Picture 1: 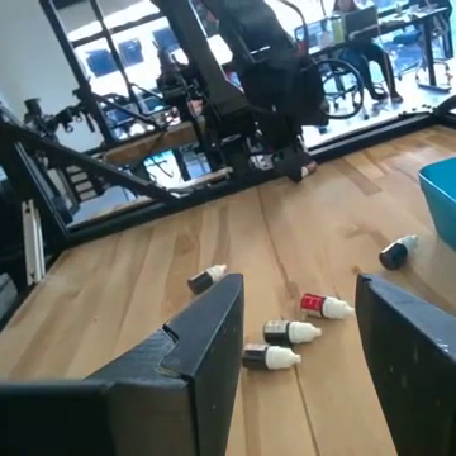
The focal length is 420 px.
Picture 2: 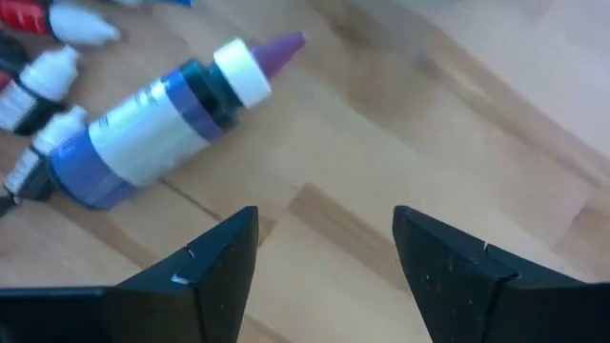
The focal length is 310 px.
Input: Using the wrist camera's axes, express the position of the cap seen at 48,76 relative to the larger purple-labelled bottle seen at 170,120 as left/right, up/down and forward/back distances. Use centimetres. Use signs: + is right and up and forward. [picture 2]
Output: (-6.1, +2.2, +1.2)
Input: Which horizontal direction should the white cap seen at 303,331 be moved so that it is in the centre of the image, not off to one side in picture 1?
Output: left
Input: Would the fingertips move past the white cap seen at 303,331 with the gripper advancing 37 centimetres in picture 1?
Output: yes
